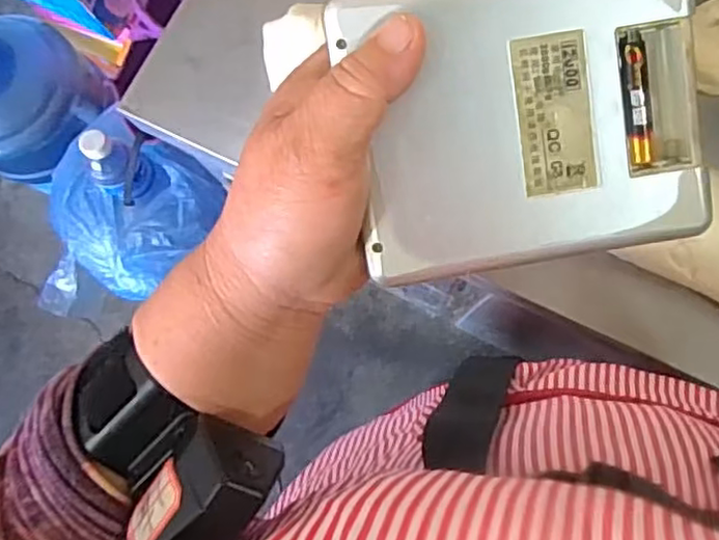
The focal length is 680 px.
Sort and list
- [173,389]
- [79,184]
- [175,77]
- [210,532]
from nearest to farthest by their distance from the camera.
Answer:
1. [210,532]
2. [173,389]
3. [175,77]
4. [79,184]

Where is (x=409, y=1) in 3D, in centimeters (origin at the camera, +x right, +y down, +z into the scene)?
(1.7, -9.2, 22.1)

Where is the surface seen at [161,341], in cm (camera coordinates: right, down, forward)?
(-6.9, 2.3, 25.2)

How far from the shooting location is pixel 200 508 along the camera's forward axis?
0.23 metres

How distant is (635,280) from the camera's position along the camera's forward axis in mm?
478

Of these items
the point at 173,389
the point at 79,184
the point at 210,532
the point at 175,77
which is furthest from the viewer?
the point at 79,184

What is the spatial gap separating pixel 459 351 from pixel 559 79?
1067 millimetres

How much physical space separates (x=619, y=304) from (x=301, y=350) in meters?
0.30

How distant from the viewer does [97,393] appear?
0.26 metres

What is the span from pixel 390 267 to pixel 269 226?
0.05 meters

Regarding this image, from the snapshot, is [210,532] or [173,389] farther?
[173,389]

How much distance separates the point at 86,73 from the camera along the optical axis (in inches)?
43.67

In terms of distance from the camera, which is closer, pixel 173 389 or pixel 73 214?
pixel 173 389

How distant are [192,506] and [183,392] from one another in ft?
0.14

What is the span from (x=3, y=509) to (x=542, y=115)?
0.24 m

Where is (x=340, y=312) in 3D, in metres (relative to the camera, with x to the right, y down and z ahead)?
(-0.031, 0.069, 1.269)

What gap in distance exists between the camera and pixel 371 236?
0.24 m

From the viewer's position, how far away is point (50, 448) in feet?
0.86

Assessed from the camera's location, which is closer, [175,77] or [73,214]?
[175,77]

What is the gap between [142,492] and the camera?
0.26 metres

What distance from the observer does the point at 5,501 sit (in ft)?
0.88

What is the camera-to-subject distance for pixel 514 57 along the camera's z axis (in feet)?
0.73
